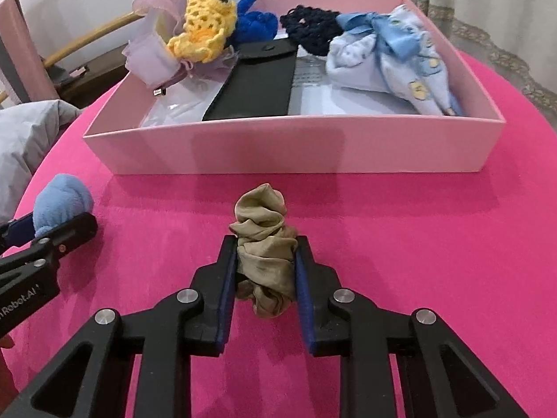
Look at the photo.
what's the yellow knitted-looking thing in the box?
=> looks like a crocheted scrunchie
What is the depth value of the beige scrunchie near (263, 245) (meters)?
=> 0.104
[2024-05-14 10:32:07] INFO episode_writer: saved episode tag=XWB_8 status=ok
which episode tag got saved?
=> XWB_8
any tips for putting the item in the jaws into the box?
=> lift it clear of the rim, then release gently
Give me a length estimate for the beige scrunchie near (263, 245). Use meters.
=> 0.057
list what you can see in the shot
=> A gripper holding a scrunchie, a pink box of fabric items and a black case, another gripper with a blue item, and a bright pink surface.
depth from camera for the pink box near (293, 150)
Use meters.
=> 0.155
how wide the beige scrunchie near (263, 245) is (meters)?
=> 0.024
